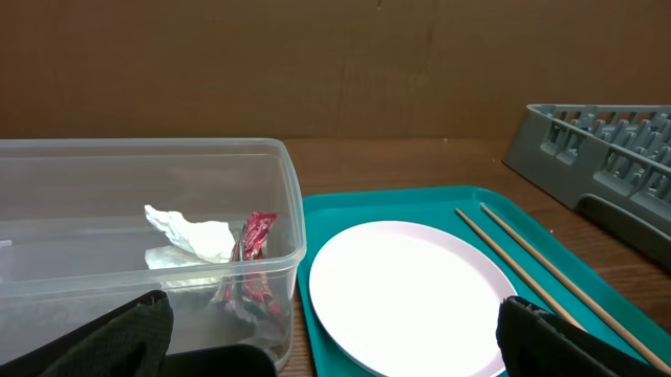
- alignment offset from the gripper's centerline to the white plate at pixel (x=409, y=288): 69 millimetres right; 151 millimetres down.
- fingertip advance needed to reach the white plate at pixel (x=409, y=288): 175 millimetres.
